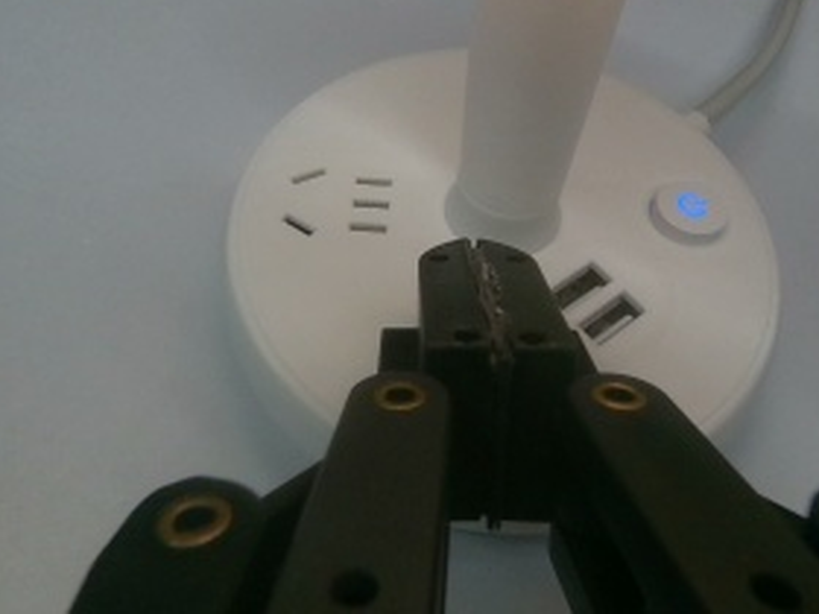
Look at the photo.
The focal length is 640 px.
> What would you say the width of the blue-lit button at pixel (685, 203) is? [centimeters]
About 1.6 centimeters
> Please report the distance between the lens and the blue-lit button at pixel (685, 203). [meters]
About 0.135 meters
